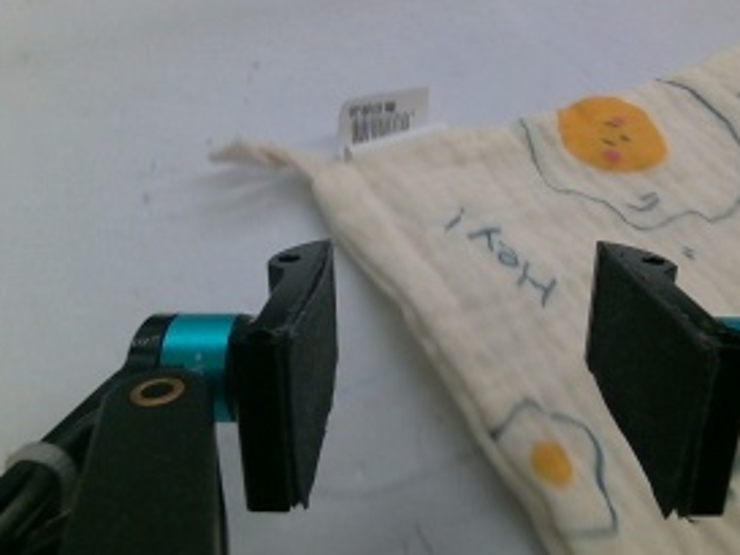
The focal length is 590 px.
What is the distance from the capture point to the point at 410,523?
0.118m

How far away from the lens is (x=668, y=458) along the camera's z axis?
0.251 feet

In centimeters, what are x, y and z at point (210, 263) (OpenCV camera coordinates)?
(-4.0, -0.4, 15.0)

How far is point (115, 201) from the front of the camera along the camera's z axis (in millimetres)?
160

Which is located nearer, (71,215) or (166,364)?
(166,364)

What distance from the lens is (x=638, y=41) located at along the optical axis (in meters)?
0.219

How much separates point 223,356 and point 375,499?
0.198 ft

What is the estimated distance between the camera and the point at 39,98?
180 millimetres

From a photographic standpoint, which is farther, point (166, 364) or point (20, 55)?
point (20, 55)

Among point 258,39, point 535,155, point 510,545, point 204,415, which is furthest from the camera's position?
point 258,39

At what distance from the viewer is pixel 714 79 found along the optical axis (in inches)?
8.21

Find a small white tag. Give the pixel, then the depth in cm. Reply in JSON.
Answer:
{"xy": [383, 112], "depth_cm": 18.6}

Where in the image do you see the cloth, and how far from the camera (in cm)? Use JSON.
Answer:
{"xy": [670, 180], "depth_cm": 17.7}

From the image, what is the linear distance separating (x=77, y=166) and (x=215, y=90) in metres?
0.048

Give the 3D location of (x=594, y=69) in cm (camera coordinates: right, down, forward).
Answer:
(8.2, -7.6, 20.7)

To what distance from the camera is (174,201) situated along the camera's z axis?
0.161 metres

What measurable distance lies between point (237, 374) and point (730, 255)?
15.0 centimetres

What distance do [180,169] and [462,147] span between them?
3.26 inches

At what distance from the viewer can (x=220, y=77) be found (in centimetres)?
19.1
